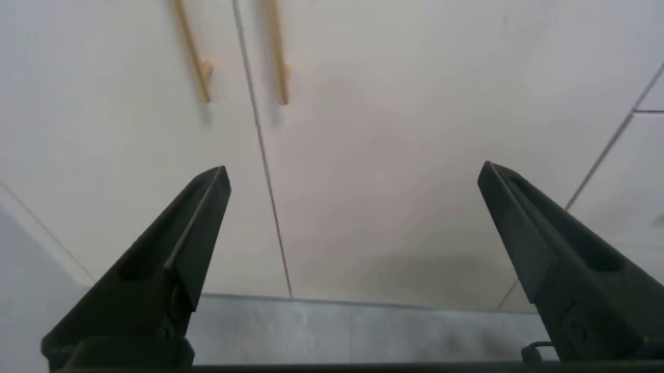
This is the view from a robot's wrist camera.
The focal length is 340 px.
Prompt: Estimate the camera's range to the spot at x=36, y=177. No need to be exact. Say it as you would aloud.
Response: forty-six centimetres

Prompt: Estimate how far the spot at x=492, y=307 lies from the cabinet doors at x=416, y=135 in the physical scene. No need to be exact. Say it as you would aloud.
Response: forty-nine centimetres

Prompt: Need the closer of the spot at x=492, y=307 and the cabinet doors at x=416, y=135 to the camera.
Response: the cabinet doors at x=416, y=135

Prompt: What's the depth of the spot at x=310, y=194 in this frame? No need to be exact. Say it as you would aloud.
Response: forty-six centimetres

